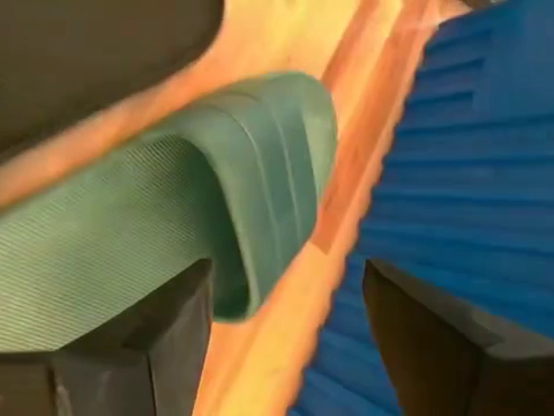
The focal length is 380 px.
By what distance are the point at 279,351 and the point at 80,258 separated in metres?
0.17

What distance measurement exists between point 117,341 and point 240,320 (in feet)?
0.45

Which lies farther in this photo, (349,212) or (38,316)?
(349,212)

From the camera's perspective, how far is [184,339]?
0.07 meters

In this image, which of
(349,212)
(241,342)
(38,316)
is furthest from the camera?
(349,212)

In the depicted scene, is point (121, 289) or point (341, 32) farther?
point (341, 32)

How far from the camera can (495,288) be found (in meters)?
0.23

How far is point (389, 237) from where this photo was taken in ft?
1.00

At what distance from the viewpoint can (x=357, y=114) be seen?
31.4cm

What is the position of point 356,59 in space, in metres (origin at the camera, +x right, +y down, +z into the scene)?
(0.063, -0.120, 0.306)

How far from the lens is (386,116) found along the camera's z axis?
1.125ft

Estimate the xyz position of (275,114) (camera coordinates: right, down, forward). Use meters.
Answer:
(-0.001, -0.044, 0.178)

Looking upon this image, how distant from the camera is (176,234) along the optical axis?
17.9 cm

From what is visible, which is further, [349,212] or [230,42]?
[349,212]

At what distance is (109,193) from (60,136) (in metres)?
0.04

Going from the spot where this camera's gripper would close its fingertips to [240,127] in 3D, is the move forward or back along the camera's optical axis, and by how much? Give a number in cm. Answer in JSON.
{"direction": "forward", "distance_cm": 4.7}

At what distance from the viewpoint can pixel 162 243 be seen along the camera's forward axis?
0.18 m

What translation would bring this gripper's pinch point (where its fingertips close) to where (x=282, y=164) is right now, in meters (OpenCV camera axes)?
(-0.002, -0.040, 0.072)

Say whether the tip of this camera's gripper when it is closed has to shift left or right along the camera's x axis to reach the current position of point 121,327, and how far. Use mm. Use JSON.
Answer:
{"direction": "left", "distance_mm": 31}

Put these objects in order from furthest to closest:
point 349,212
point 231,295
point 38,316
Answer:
1. point 349,212
2. point 231,295
3. point 38,316

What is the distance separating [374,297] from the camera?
0.10m

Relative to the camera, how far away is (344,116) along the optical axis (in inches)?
11.94

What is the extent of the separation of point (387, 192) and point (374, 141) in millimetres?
46

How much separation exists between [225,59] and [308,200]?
0.322 feet

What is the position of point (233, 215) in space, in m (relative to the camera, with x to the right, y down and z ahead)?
(-0.018, 0.003, 0.153)

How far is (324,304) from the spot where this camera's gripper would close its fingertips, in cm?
21.0

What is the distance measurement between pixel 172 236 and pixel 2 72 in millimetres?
95
